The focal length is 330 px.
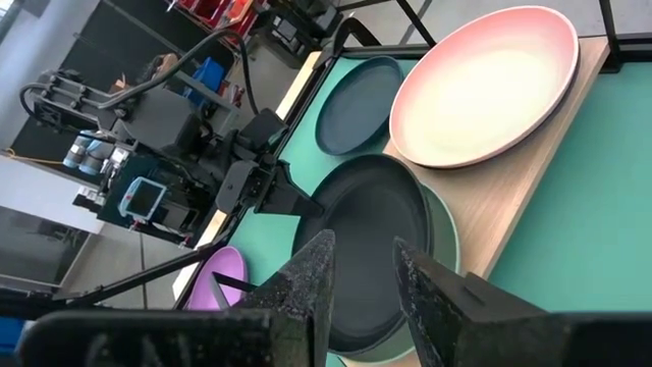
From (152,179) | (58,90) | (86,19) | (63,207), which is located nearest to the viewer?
(58,90)

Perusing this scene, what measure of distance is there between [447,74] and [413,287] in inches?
15.55

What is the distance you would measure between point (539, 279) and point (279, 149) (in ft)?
1.828

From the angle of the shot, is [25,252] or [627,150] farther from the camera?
[25,252]

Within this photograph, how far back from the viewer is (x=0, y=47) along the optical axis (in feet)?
11.084

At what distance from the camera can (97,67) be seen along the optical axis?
357.2 cm

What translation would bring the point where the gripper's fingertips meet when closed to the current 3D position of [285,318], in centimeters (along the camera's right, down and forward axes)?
(-1.6, -0.1, -6.6)

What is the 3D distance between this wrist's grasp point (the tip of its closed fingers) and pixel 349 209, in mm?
287

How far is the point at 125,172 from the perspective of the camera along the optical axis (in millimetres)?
2325

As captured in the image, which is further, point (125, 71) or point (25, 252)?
point (25, 252)

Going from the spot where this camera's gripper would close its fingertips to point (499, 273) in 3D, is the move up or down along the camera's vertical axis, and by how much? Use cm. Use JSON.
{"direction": "down", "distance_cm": 6.8}

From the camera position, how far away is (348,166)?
0.397 m

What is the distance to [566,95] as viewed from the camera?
0.932 feet

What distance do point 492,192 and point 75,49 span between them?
4.489m

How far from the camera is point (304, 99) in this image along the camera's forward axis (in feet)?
2.441

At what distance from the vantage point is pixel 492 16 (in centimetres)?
35.7

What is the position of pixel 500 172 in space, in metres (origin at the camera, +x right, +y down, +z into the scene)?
(0.169, -0.012, 0.319)

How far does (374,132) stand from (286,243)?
243 mm

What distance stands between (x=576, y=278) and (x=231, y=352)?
33.1 centimetres

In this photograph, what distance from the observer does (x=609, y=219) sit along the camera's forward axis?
276 millimetres

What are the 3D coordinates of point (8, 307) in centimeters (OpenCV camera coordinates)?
(-54.3, 20.8, 55.8)

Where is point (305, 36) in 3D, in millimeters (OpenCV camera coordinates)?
(-182, -1219, 2686)

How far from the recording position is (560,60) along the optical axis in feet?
0.983

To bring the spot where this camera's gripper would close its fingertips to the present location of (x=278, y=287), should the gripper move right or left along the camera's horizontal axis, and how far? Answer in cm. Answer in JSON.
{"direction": "left", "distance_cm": 2.0}

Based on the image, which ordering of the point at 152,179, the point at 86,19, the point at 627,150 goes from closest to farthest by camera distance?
1. the point at 627,150
2. the point at 152,179
3. the point at 86,19

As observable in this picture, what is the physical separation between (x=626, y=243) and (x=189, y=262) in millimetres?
698
